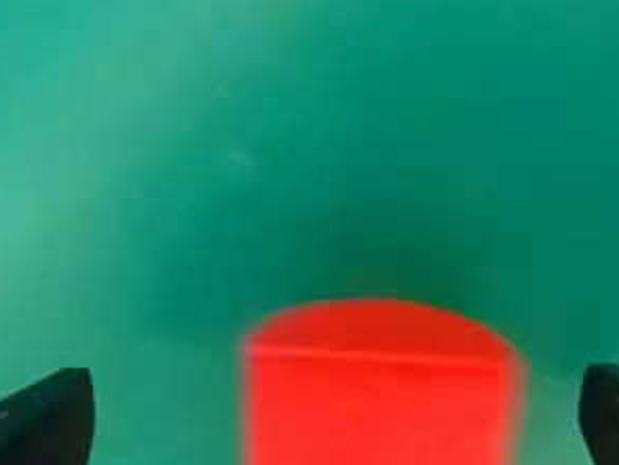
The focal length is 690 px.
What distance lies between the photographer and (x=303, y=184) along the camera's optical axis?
0.356ft

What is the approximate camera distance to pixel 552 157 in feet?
0.347

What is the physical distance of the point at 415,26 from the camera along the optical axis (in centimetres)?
10.1

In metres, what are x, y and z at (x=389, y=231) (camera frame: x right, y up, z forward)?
(0.013, 0.000, 0.110)

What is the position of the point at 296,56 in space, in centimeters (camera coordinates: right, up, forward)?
(-0.2, 2.6, 10.3)

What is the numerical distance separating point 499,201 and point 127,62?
61 mm

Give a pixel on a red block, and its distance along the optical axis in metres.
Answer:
[379,413], 0.093 metres

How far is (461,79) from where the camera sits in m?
0.103

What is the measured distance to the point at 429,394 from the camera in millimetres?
92

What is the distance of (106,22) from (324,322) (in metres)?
0.055

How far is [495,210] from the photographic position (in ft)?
0.356

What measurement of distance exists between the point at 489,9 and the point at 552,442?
0.073 m

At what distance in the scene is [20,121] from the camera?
0.107 metres

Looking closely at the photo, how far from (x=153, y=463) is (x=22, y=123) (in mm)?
65

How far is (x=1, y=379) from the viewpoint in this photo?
0.120 meters
